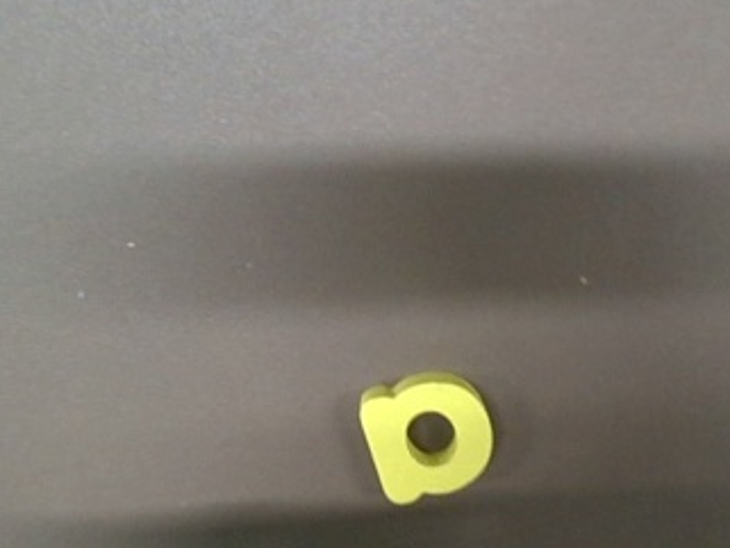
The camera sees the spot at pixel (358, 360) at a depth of 184 mm.
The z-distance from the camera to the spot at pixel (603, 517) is 189 mm.
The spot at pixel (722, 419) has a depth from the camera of 183 mm.
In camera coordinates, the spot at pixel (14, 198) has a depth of 180 mm.
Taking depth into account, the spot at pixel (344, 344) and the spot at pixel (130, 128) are 60 mm apart.
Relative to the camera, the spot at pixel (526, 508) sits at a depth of 190 mm.
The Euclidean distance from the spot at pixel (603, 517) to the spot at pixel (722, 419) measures 34 mm.
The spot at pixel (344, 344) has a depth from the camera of 184 mm.
